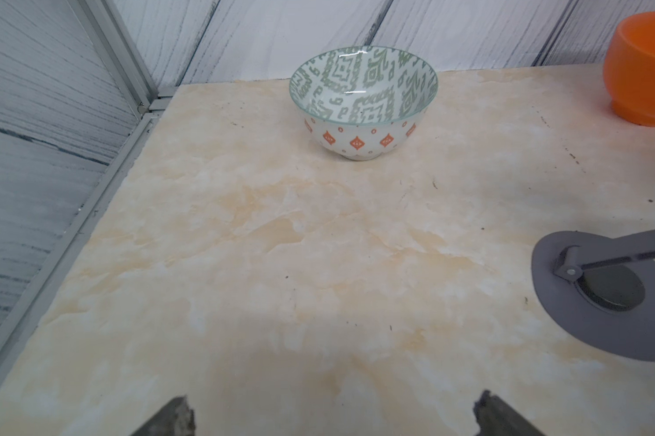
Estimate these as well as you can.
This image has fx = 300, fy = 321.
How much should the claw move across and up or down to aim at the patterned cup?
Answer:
0.036 m right / 0.077 m up
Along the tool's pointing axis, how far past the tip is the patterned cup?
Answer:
0.270 m
